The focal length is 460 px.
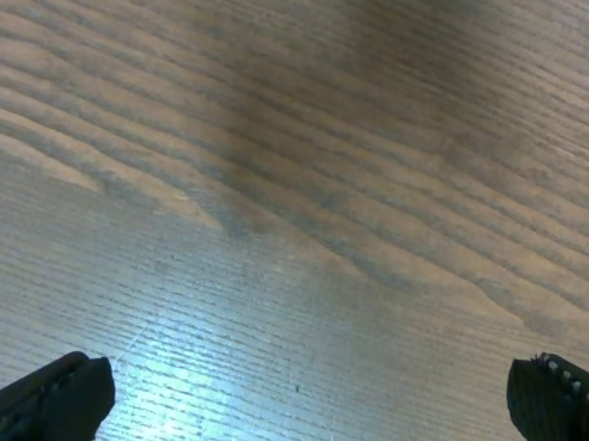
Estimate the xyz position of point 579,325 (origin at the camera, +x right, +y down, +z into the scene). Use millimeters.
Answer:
(151, 55, 233)

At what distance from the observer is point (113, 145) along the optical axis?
8.61 inches

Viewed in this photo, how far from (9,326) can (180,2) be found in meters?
0.17

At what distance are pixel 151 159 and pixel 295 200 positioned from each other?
71mm

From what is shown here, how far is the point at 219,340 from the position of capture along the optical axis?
22.3 centimetres

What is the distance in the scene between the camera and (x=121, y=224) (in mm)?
219

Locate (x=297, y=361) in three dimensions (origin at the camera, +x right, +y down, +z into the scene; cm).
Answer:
(0.2, 6.9, 22.5)

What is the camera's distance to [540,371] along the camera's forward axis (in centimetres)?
9.1

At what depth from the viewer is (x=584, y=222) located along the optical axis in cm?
23.3

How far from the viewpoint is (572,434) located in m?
0.08

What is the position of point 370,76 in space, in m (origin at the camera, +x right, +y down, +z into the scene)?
(0.038, -0.072, 0.225)

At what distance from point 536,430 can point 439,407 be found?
0.15 m

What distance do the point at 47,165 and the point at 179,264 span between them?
0.08 metres

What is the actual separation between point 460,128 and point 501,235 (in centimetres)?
5.9

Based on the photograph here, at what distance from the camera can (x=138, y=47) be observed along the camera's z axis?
0.22m

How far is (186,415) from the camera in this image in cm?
22.2

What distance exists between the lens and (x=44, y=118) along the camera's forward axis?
0.22 meters

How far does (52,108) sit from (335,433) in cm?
20.7
